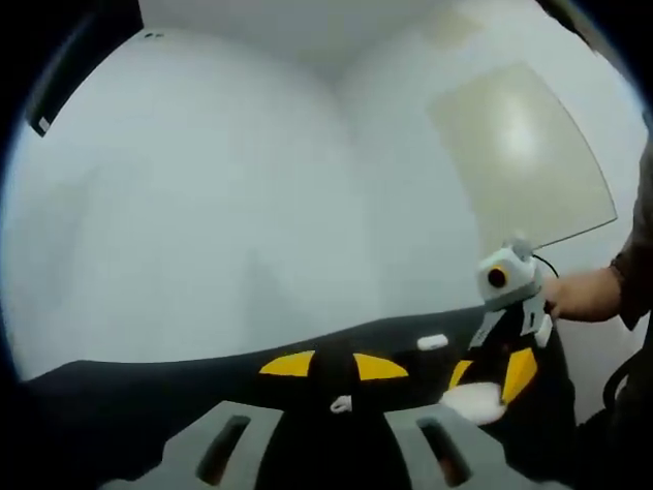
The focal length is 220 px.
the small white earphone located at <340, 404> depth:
7 inches.
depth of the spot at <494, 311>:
8 inches.
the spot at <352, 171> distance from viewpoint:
42 inches.
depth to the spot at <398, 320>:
29 inches.
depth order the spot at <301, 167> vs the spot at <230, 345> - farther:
The spot at <301, 167>.
